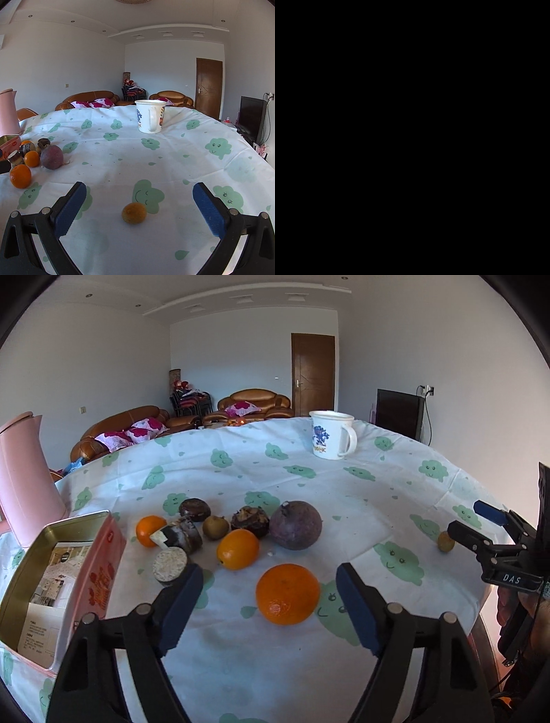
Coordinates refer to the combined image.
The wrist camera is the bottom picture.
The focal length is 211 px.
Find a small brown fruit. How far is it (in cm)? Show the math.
Pixel: (215, 527)
Edges: (205, 537), (225, 518)
Size in the image = √((225 − 205)² + (537 − 518)²) = 28 px
Physical size ≈ 2.9 cm
Depth = focal length × physical size / size in the image = 211 × 2.9 / 28 = 21.9 cm
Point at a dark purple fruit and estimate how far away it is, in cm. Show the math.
Pixel: (295, 525)
Edges: (269, 525), (322, 525)
Size in the image = 322 − 269 = 53 px
Physical size ≈ 5.1 cm
Depth = focal length × physical size / size in the image = 211 × 5.1 / 53 = 20.3 cm
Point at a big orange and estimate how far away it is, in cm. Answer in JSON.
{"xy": [287, 594], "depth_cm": 13.2}
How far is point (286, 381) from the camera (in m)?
3.650
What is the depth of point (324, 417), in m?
0.381
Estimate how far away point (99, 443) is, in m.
1.722
